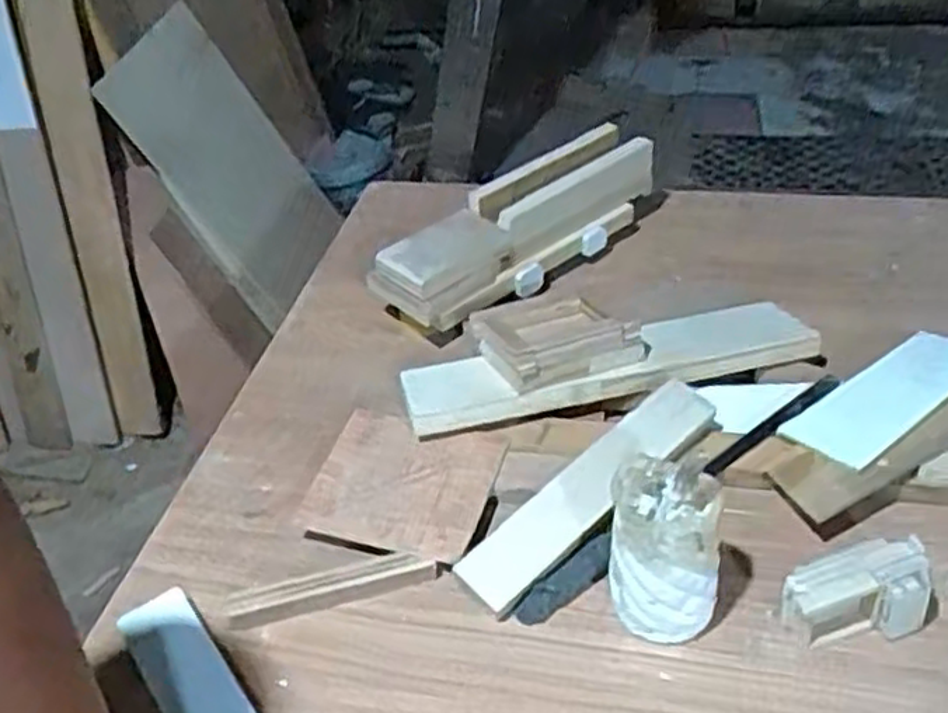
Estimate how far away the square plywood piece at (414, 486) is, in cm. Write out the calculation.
Edges: (319, 468), (486, 504)
True size: about 12.3 cm
Size in the image = sqrt((486 - 319)^2 + (504 - 468)^2) = 171 px
Focal length: about 930 px
Depth = focal length * true size / size in the image = 930 * 12.3 / 171 = 66.9 cm
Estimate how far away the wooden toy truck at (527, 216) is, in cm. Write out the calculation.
Edges: (390, 306), (653, 142)
True size: about 29.4 cm
Size in the image = sqrt((653 - 390)^2 + (306 - 142)^2) = 310 px
Depth = focal length * true size / size in the image = 930 * 29.4 / 310 = 88.2 cm
